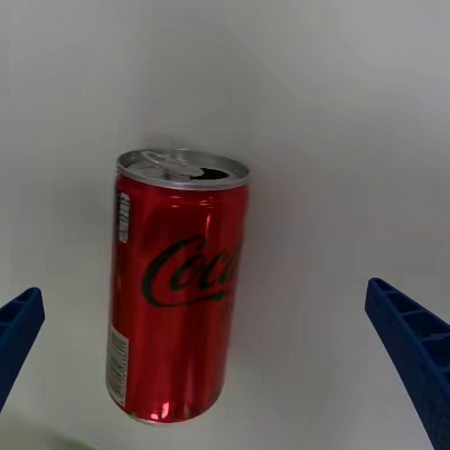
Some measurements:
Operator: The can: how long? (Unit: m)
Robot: 0.112 metres
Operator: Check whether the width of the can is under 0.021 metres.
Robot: No
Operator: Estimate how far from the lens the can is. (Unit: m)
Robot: 0.157 metres
